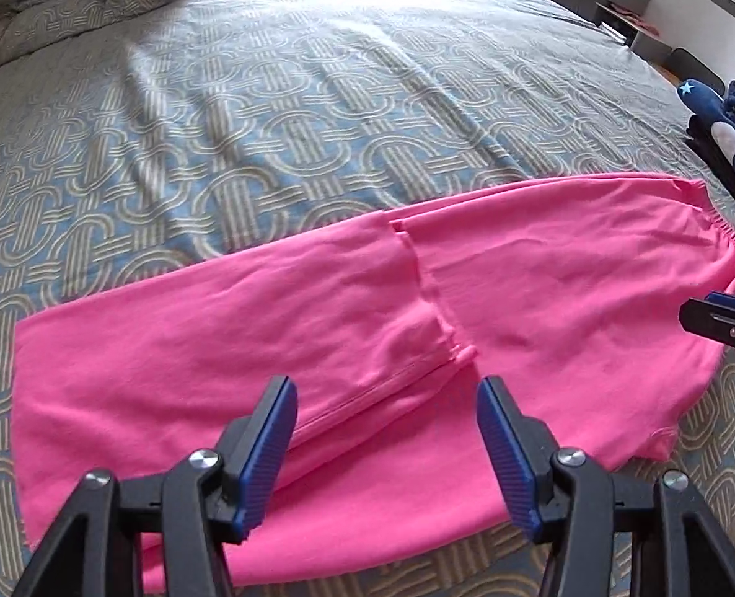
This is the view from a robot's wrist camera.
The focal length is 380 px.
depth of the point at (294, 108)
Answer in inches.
11.9 inches
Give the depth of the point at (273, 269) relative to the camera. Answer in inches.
7.6 inches
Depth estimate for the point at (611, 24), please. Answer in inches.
51.6 inches
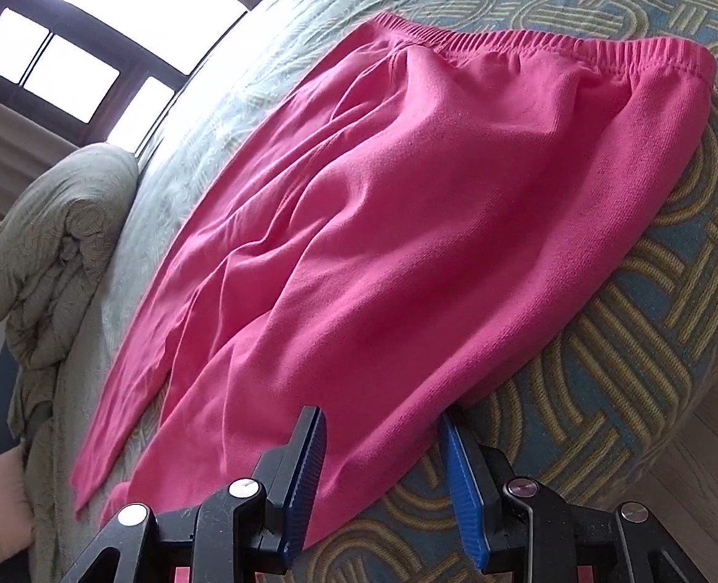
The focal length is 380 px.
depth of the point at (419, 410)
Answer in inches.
4.3 inches
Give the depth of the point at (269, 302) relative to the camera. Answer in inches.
7.7 inches
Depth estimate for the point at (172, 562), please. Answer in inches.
2.4 inches
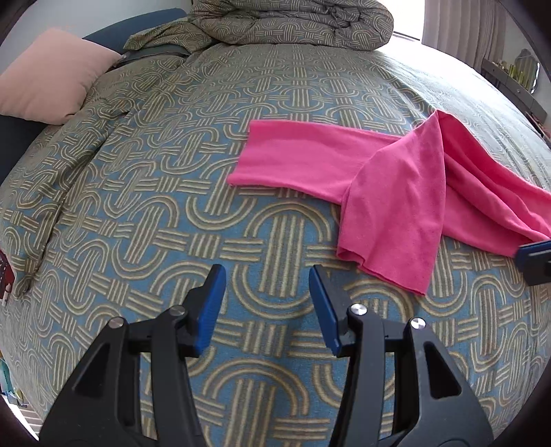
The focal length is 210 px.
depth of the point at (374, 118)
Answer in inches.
9.1 inches
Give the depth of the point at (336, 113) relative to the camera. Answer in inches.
9.5 inches
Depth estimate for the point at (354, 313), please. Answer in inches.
2.9 inches
